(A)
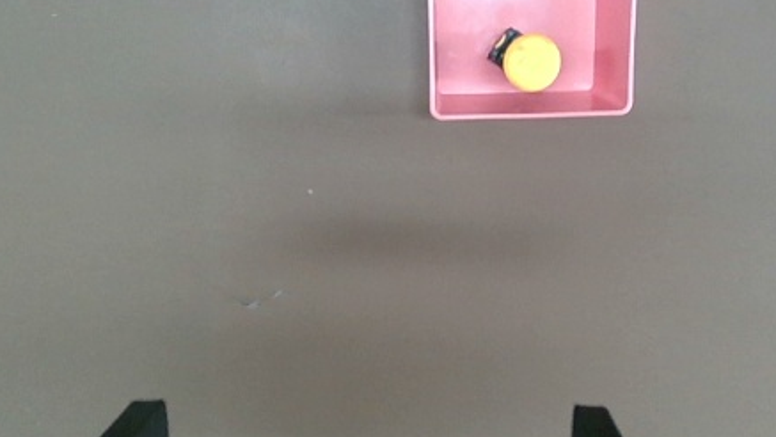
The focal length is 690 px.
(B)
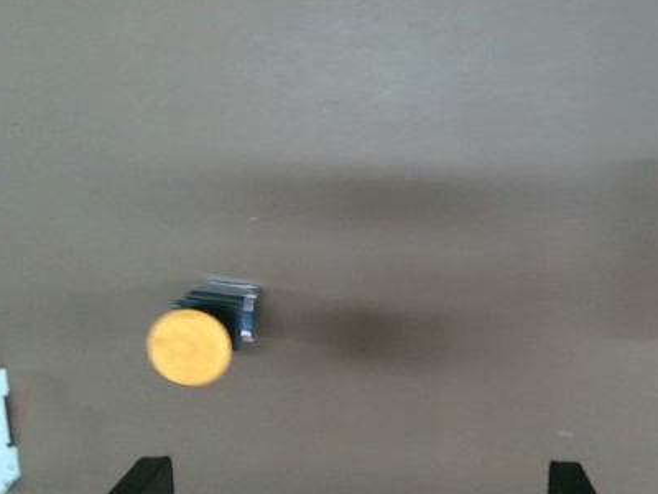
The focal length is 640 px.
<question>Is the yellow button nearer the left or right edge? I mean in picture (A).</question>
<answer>Right</answer>
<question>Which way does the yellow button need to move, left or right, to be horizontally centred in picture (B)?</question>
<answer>Right</answer>
